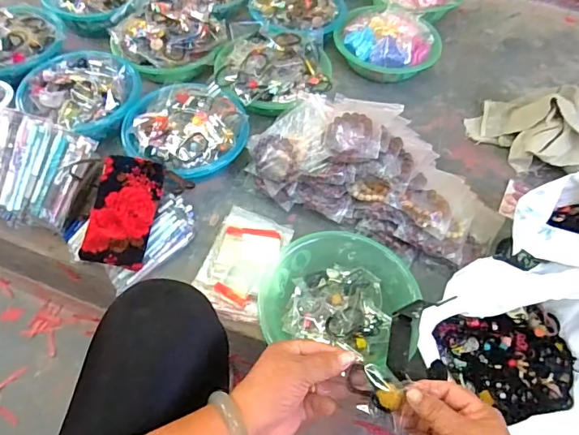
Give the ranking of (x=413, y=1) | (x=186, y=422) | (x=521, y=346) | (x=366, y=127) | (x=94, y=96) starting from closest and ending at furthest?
(x=186, y=422)
(x=521, y=346)
(x=366, y=127)
(x=94, y=96)
(x=413, y=1)

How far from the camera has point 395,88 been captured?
3.528 feet

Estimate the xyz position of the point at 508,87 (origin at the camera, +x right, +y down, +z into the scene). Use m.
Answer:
(0.516, -0.307, 1.073)

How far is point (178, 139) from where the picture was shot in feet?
2.651

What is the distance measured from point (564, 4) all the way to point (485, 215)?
89.5 cm

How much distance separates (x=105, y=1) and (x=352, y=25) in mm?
574

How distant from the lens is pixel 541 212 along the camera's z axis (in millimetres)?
720

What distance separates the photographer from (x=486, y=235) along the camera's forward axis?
80.3 centimetres

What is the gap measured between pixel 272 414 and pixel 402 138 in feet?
1.821

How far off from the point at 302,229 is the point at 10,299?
0.613 meters

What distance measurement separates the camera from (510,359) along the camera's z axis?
0.655 m

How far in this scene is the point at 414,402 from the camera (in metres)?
0.402

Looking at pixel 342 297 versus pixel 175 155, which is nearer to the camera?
pixel 342 297

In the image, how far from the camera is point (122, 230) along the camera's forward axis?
27.53 inches

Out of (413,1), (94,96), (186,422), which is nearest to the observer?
(186,422)

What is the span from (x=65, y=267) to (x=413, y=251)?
599 millimetres

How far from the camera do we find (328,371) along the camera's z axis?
41.4 centimetres

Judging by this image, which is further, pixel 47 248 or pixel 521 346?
pixel 47 248

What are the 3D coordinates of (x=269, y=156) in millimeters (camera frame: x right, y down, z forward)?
(-36, -109, 812)

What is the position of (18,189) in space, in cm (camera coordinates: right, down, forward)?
(-43.2, -4.5, 72.4)

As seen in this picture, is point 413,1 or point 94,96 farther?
point 413,1

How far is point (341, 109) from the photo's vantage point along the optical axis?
2.624 feet

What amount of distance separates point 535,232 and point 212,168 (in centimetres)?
55.3
